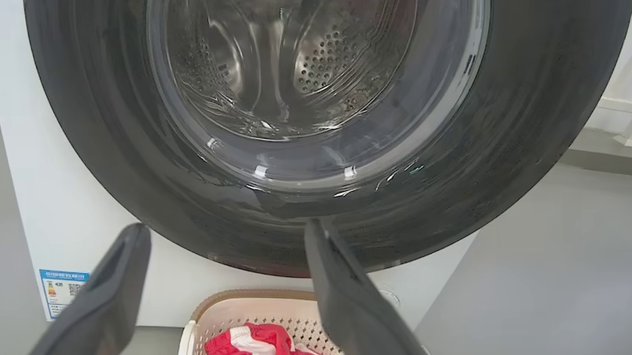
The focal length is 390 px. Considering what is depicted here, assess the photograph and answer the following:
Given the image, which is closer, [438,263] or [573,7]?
[573,7]

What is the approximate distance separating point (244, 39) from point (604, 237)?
1.186m

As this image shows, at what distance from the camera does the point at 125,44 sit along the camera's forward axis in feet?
1.186

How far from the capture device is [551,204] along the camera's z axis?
1307mm

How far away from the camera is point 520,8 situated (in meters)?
0.377

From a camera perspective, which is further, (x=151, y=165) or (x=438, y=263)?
(x=438, y=263)

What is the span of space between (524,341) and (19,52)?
93.9 centimetres

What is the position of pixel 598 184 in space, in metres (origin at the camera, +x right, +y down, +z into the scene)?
(0.932, 0.020, 1.496)

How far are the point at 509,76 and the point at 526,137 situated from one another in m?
0.062

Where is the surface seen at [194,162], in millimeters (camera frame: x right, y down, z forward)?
(-142, -17, 447)

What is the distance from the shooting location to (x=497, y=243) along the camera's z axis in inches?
42.00

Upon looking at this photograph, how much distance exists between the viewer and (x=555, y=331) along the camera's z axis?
859mm

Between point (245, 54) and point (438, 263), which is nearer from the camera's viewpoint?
point (245, 54)

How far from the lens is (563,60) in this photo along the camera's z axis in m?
0.389

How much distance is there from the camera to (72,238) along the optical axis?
50.1 centimetres

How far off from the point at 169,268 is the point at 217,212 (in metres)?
0.152

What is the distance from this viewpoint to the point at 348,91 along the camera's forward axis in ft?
1.576

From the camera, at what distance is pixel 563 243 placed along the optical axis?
44.94 inches

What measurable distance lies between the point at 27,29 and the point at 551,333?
3.300 feet

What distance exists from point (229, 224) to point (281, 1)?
26.8 centimetres

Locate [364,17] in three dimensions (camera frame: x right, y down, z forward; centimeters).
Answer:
(5.0, -17.2, 43.1)
